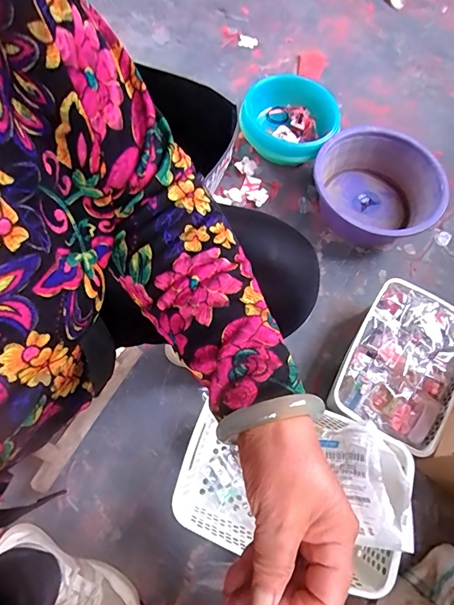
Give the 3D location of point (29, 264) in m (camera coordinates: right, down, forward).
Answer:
(-0.111, -0.021, 0.224)

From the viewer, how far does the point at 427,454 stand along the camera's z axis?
0.662 meters

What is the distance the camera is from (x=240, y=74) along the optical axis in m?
1.190

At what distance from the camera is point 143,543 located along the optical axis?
0.671m

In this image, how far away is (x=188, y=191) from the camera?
1.031 ft

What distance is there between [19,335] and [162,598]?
1.980 feet

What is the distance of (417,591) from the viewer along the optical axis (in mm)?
643

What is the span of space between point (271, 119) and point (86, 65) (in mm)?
937

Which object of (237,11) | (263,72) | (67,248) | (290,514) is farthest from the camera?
(237,11)

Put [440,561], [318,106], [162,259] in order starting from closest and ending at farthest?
1. [162,259]
2. [440,561]
3. [318,106]

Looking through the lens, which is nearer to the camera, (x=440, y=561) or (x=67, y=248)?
(x=67, y=248)

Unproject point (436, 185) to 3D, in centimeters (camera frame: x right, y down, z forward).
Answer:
(46.2, -25.8, 87.7)

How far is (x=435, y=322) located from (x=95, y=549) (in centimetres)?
71.8

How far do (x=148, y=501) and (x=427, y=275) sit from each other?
761 mm

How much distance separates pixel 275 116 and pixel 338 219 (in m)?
0.389

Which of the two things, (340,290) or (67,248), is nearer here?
(67,248)

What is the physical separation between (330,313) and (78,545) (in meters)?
0.638

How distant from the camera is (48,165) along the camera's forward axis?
0.225m

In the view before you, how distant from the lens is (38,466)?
65.7cm

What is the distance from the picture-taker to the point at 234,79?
1190 millimetres

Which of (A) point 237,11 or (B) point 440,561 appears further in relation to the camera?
(A) point 237,11

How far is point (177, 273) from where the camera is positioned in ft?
0.959

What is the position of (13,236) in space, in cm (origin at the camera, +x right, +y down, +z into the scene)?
(-11.2, -3.4, 21.0)
